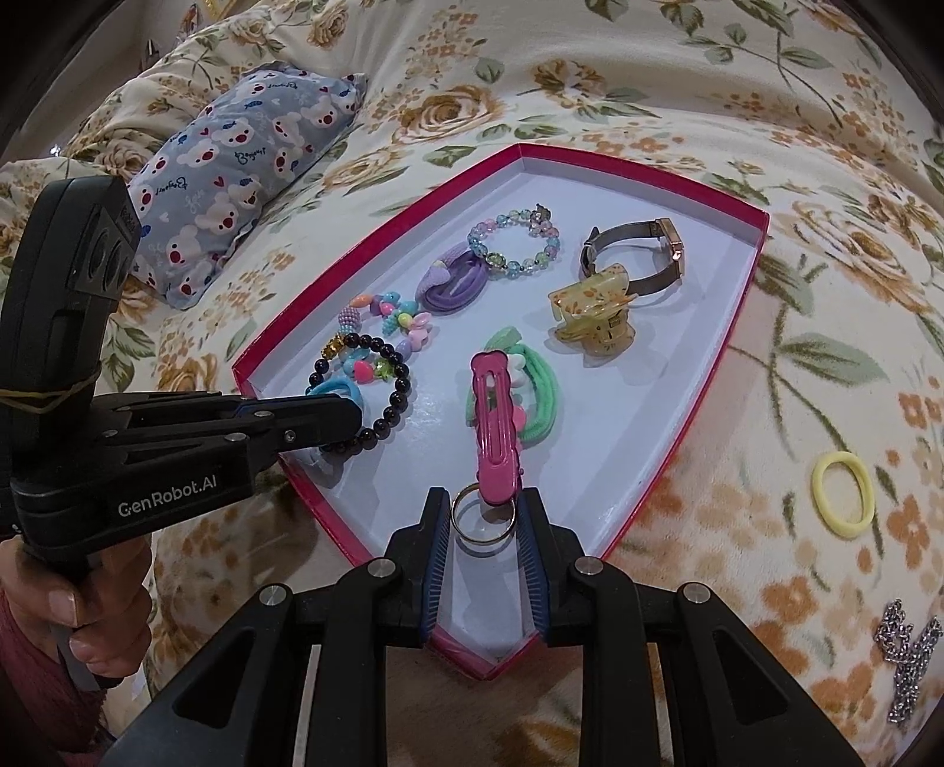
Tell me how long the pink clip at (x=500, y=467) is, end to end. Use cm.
5.8 centimetres

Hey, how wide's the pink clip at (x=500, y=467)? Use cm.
1.4 centimetres

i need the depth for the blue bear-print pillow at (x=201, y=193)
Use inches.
14.2 inches

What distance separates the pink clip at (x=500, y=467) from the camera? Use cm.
12.5 centimetres

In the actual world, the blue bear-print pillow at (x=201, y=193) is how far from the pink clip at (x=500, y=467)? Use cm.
60.0 centimetres

